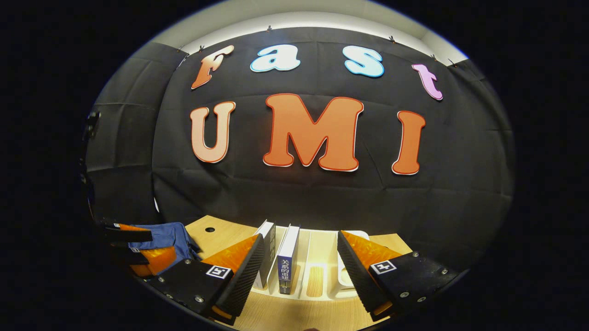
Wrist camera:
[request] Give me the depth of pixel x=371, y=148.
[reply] Maybe 466 mm.
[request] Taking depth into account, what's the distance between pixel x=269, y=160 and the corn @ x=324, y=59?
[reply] I'd need a view that shows the corn, and this one doesn't.
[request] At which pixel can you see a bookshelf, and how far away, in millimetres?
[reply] x=317, y=276, 368 mm
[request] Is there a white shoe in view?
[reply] No.
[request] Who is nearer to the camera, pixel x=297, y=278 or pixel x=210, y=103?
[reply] The nearer one is pixel x=297, y=278.
